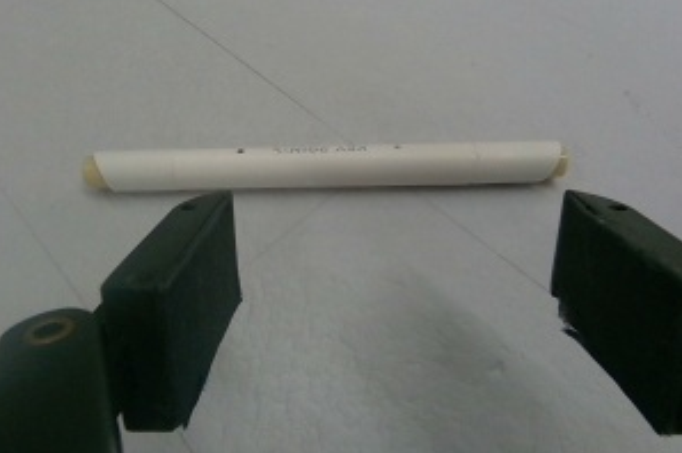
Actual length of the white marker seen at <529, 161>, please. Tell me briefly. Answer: Roughly 14.9 centimetres.
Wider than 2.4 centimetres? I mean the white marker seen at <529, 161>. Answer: no
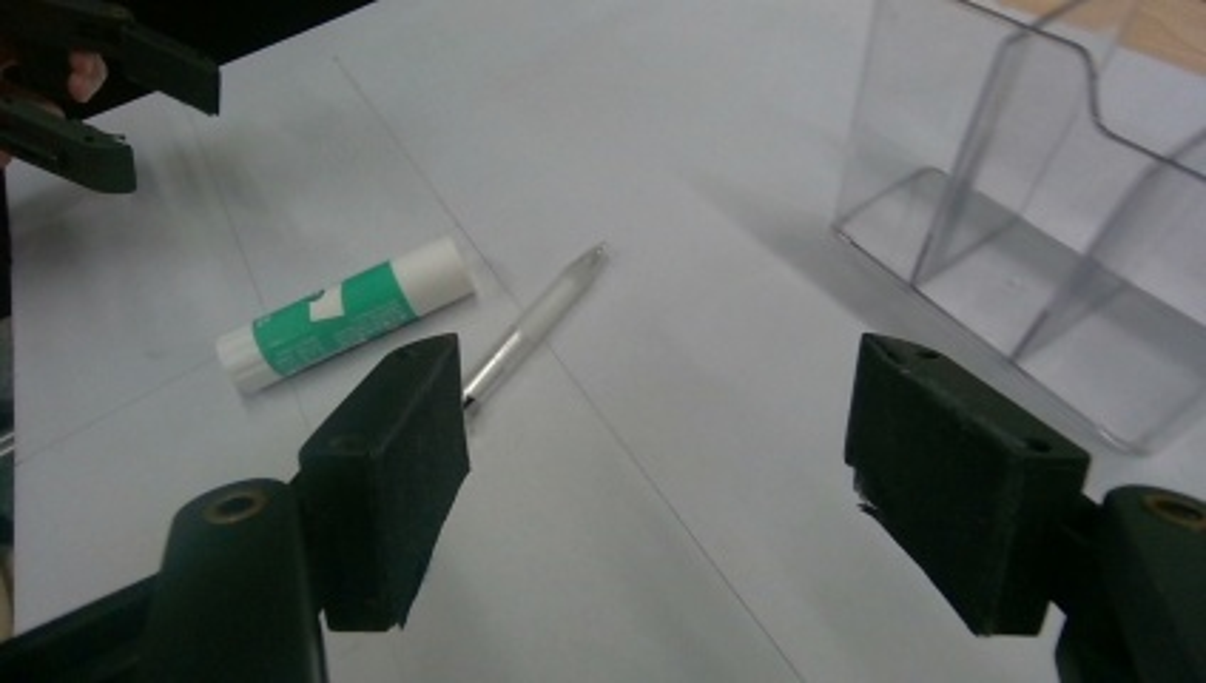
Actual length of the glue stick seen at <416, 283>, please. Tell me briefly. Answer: Roughly 9.6 centimetres.
